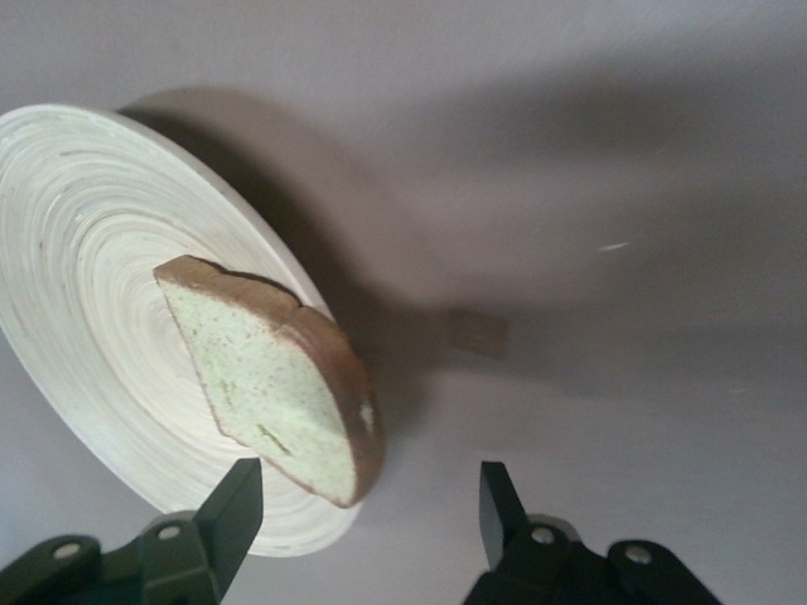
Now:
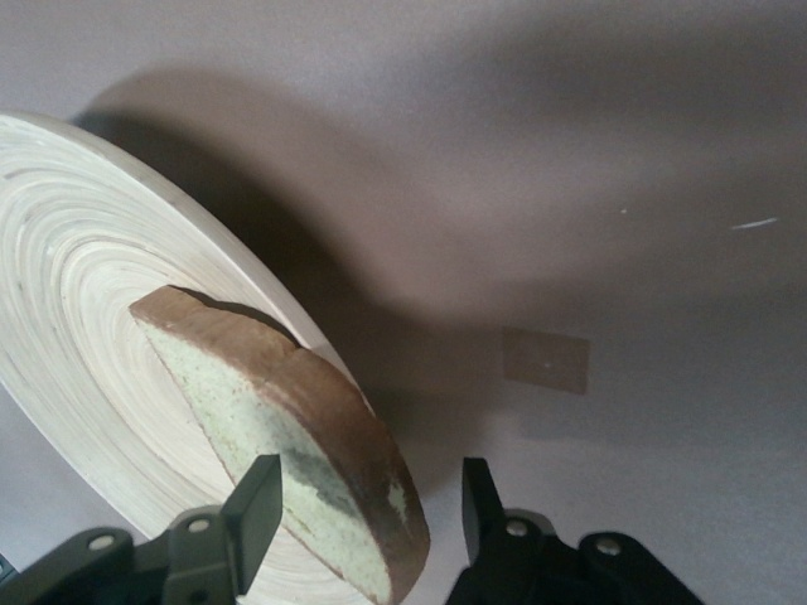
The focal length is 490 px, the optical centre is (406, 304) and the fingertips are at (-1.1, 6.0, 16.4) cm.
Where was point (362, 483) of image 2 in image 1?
[345, 399]
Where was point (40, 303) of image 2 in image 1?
[56, 262]
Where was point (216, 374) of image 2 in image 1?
[234, 323]
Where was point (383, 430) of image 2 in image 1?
[361, 365]
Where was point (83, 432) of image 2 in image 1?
[74, 382]
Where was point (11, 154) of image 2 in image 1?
[77, 138]
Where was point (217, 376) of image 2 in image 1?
[235, 324]
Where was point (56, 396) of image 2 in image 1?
[53, 347]
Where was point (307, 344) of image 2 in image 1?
[310, 303]
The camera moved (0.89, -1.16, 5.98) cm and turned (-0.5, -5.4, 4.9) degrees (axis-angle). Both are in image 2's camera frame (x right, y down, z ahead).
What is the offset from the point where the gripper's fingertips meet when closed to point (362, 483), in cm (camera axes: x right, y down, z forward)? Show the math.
Match in image 1: (345, 399)
Lens distortion: small
Without the rotation = (345, 399) rotated by (0.5, 5.4, -4.9) degrees = (400, 397)
Shift in y = 397 - 483 = -86 px
Pixels from centre = 397 - 304 = 93 px
Depth = (focal length · move down - pixels from centre · move ahead) / shift = (490 · (-1.16) - 93 · 5.98) / (-86) = (-568.4 - 556.14) / (-86) = -1124.54 / (-86) = 13.1 cm
Right of the camera = (x - centre x) · depth / focal length = (362 - 406) · 13.1 / 490 = -1.2 cm
Down from the camera = (y - centre y) · depth / focal length = (483 - 304) · 13.1 / 490 = 4.8 cm
From the fingertips = (right, down, depth) - fingertips = (-1.2, 4.8, 13.1) - (-1.1, 6.0, 16.4) = (-0.1, -1.2, -3.3) cm
Would the fingertips close on that exact spot? maybe
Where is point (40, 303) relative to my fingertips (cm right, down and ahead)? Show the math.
Match in image 1: (56, 262)
Lens distortion: small
Without the rotation = (56, 262) rotated by (0.5, 5.4, -4.9) degrees = (119, 287)
Shift in x = 119 - 40 = 79 px
Pixels from centre = 119 - 406 = -287 px
Depth = (focal length · move right - pixels from centre · move ahead) / shift = (490 · 0.89 - (-287) · 5.98) / 79 = (436.1 - (-1716.26)) / 79 = 2152.36 / 79 = 27.2 cm
Right of the camera ≈ -20.6 cm
Down from the camera ≈ -0.1 cm
From the fingertips = (right, down, depth) - fingertips = (-20.6, -0.1, 27.2) - (-1.1, 6.0, 16.4) = (-19.5, -6.1, 10.8) cm
Would the fingertips close on that exact spot? no
